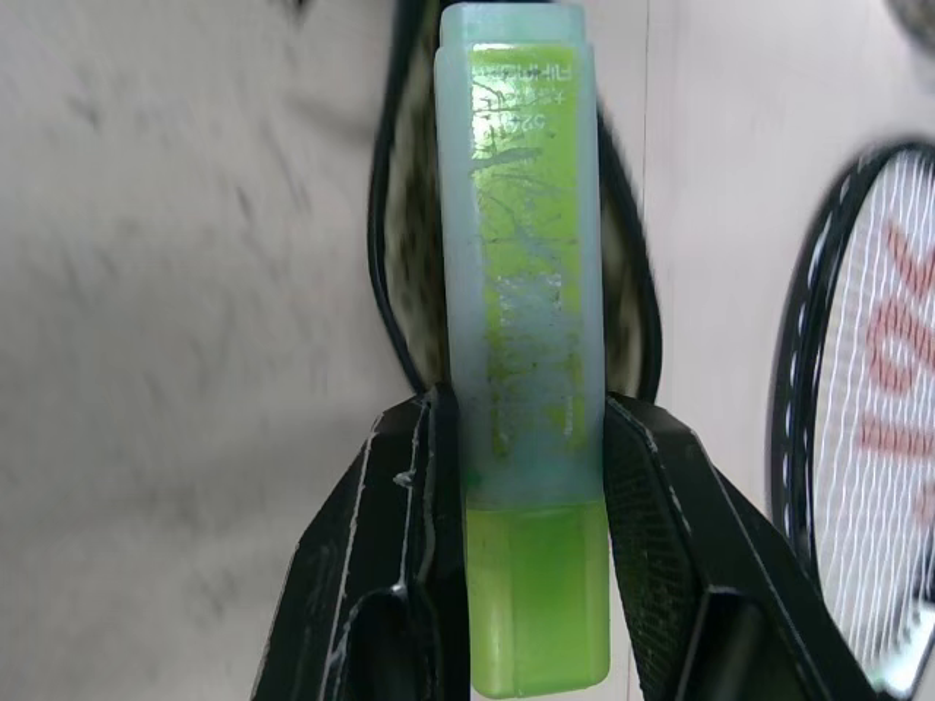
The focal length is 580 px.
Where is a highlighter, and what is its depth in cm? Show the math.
Pixel: (519, 336)
Edges: (449, 352), (603, 346)
Apparent size = √((603 − 449)² + (352 − 346)²) = 154 px
Real size ≈ 2.4 cm
Distance = focal length × real size ÷ apparent size = 580 × 2.4 ÷ 154 = 9.0 cm
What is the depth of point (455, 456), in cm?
7.6
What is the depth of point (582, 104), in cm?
8.9
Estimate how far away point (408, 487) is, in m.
0.067
